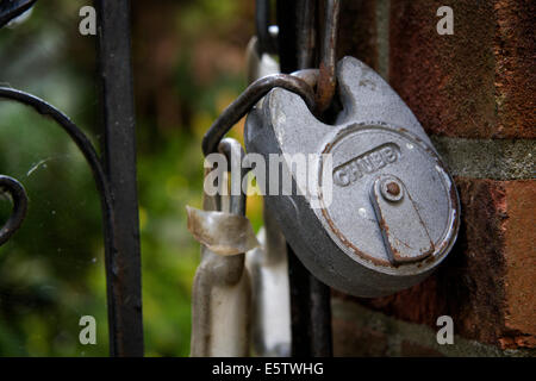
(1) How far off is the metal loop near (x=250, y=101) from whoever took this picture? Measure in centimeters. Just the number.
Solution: 31.1
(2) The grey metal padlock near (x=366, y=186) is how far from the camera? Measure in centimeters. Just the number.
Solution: 29.9
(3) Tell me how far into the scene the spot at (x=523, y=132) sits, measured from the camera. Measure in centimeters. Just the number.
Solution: 30.8
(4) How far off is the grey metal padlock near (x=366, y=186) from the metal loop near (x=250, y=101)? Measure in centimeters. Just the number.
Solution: 5.1
